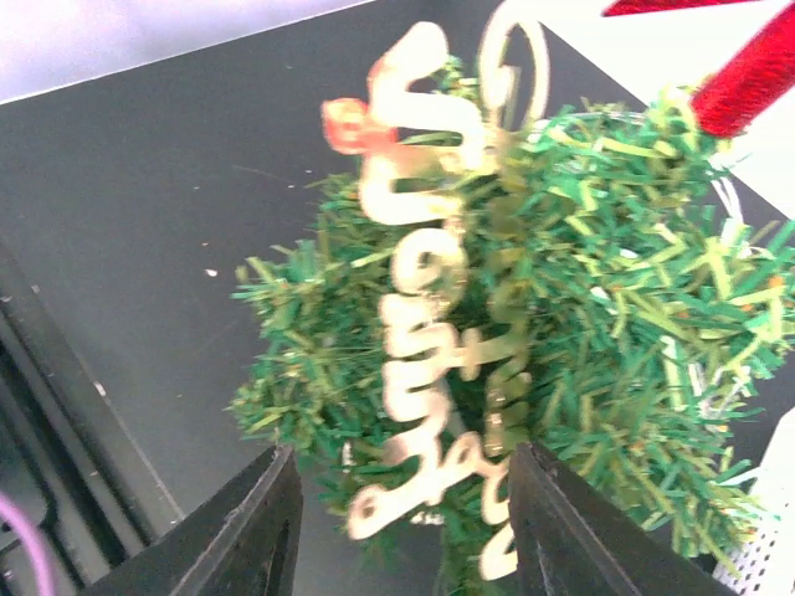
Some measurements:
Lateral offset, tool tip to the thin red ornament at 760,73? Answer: Approximately 0.058 metres right.
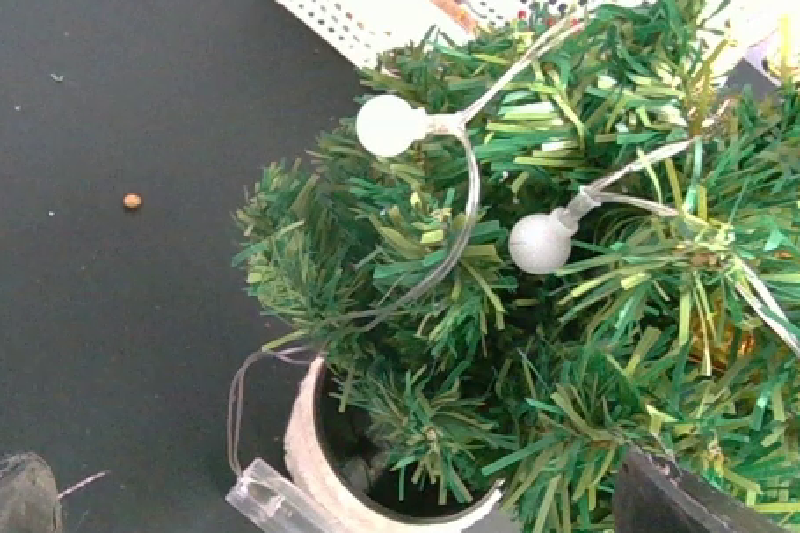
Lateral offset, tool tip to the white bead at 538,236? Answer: Approximately 0.047 metres right.
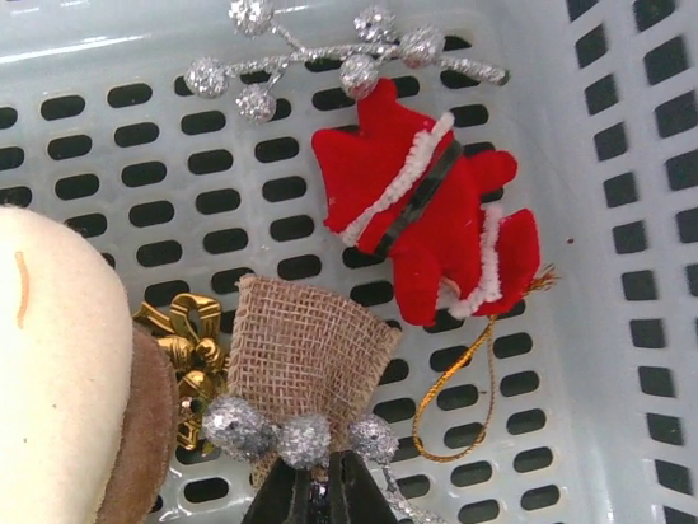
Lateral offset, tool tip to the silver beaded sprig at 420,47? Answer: Approximately 0.020 metres right.
